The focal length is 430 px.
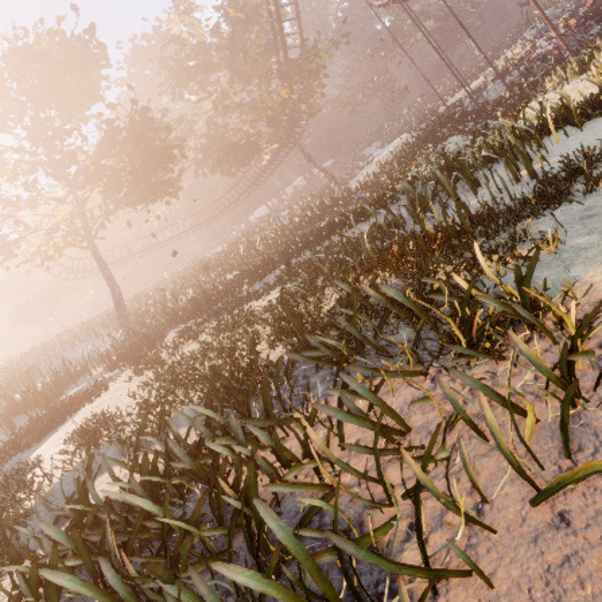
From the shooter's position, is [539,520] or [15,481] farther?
[15,481]

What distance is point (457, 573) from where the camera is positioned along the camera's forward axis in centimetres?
242

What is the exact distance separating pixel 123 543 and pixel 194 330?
10.4 m

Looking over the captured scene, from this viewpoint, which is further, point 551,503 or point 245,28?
point 245,28

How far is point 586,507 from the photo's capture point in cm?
246

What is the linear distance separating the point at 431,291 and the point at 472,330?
1385 mm

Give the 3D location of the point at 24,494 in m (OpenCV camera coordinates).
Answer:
(-5.43, 3.75, 8.59)

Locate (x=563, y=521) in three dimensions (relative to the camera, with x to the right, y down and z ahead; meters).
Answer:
(1.37, 1.14, 2.45)

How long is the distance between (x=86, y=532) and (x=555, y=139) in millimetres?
11268

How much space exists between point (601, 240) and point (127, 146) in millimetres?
18567

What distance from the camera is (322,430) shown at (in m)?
4.67

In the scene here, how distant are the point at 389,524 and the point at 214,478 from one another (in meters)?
2.35

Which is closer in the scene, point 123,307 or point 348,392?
point 348,392

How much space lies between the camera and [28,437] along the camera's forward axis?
1217 cm

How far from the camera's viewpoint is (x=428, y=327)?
542cm

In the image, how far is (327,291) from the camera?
10.1 metres

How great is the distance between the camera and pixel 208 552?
393 cm

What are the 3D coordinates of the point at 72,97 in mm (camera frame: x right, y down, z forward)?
(-10832, -9648, 19068)

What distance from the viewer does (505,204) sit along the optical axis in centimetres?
747

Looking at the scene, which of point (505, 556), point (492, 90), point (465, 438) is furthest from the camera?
point (492, 90)

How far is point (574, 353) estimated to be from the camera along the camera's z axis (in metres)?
3.06

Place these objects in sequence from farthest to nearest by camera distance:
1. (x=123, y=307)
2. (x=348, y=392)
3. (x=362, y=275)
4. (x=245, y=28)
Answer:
(x=245, y=28) > (x=123, y=307) > (x=362, y=275) > (x=348, y=392)

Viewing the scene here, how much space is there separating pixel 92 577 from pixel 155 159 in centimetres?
1839
